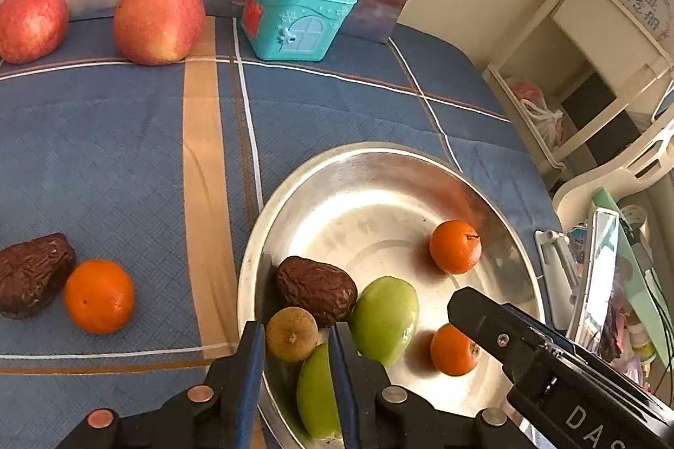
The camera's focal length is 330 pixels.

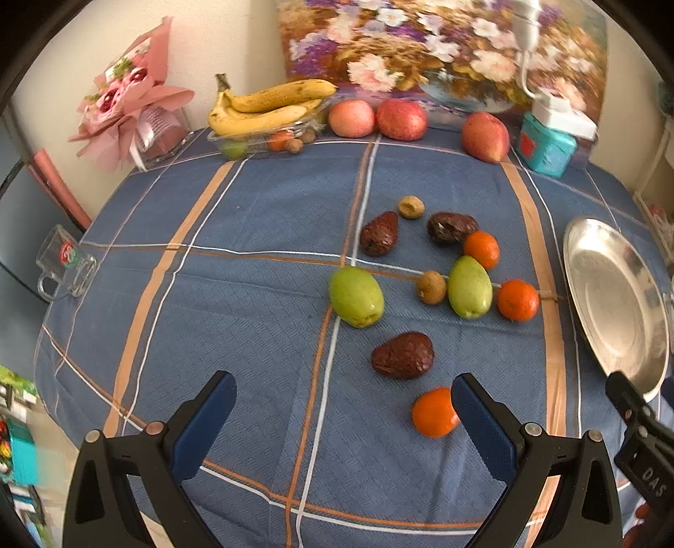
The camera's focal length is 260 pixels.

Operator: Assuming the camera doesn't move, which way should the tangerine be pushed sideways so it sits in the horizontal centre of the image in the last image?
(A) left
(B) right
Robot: (A)
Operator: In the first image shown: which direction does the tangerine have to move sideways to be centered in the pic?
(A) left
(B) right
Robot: (B)
